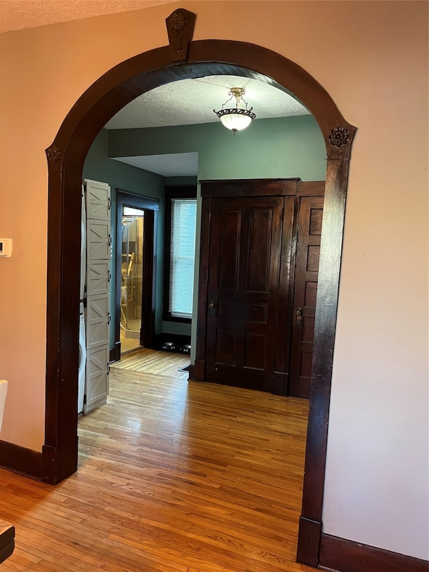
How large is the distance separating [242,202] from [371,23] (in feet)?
8.78

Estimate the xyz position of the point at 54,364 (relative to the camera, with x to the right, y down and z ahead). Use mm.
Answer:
(-1015, 498, 2549)

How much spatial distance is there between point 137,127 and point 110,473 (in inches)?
149

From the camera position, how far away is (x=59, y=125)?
8.05 feet

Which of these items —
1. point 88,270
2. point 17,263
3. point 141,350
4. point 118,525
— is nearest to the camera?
point 118,525

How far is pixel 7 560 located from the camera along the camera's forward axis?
76.4 inches

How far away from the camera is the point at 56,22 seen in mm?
2416

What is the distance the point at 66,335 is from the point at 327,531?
1842 millimetres

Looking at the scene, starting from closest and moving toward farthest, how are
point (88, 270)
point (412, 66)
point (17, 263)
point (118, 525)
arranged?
point (412, 66)
point (118, 525)
point (17, 263)
point (88, 270)

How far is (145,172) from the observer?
19.2 feet

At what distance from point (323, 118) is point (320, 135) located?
239 centimetres

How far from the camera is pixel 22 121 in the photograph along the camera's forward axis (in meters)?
2.56

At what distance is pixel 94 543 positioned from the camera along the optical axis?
6.79ft

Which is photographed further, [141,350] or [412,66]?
[141,350]

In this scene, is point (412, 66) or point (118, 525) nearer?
point (412, 66)

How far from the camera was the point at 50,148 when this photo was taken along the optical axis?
2.45 metres

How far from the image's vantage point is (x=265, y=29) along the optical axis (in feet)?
6.33

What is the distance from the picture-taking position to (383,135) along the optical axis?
1766 mm

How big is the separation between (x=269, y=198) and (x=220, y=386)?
2169 millimetres

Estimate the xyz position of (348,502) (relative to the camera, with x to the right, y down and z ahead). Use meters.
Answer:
(0.64, 1.04, 1.92)

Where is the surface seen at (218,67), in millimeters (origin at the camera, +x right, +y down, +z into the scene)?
(23, -1140, 2094)

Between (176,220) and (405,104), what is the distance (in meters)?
4.92

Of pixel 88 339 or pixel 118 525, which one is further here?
pixel 88 339
